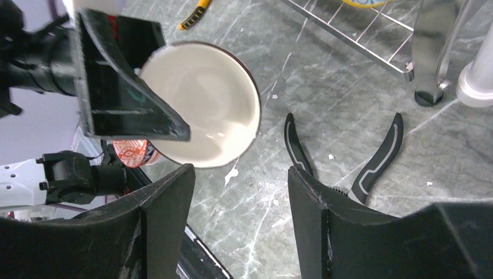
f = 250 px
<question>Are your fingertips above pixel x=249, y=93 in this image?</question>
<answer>no</answer>
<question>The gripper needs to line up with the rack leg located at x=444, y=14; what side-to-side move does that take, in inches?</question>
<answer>right by 4.0 in</answer>
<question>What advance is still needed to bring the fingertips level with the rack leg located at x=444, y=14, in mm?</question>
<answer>~44 mm</answer>
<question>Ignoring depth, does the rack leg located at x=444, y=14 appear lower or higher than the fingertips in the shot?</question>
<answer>higher</answer>
